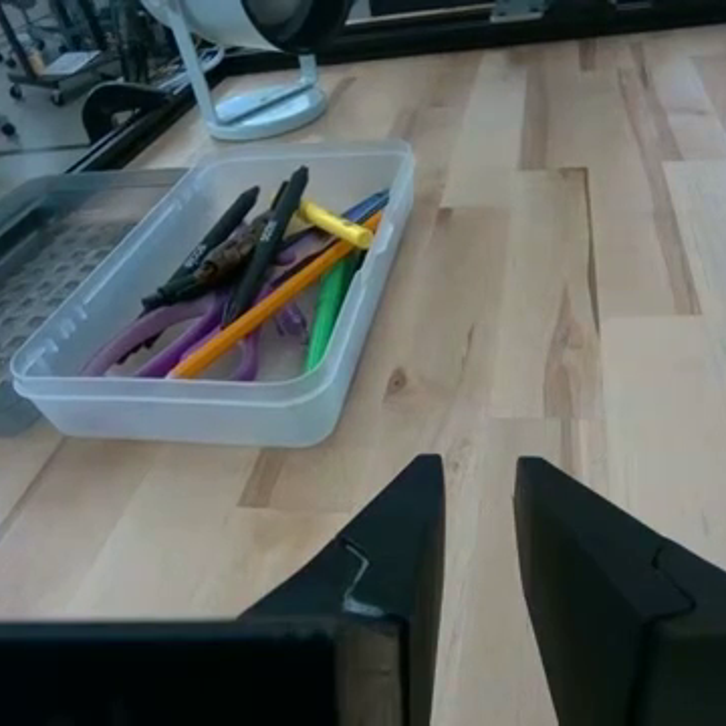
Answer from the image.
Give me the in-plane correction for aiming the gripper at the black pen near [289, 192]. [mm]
left by 80mm and up by 25mm

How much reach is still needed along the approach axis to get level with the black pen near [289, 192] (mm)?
about 263mm

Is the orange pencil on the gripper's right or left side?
left

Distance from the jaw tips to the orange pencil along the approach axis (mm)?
about 168mm

